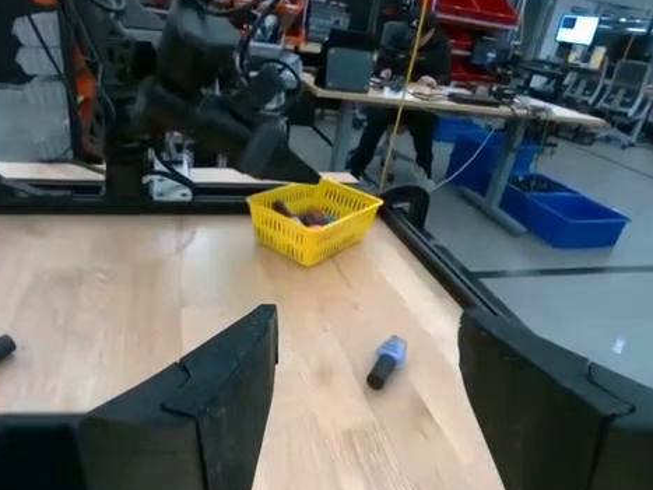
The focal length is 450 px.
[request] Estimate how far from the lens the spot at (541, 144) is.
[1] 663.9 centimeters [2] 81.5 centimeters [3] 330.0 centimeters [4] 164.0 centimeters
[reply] 3
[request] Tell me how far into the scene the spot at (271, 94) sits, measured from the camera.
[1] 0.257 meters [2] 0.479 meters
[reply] 2
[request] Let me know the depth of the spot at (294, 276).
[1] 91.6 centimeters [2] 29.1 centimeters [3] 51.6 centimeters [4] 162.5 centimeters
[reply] 3
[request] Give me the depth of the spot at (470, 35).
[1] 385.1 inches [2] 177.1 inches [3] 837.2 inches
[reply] 2
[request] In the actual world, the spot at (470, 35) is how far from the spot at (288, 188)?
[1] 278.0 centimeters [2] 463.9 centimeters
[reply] 2
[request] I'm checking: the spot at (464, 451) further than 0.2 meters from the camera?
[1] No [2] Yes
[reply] 2
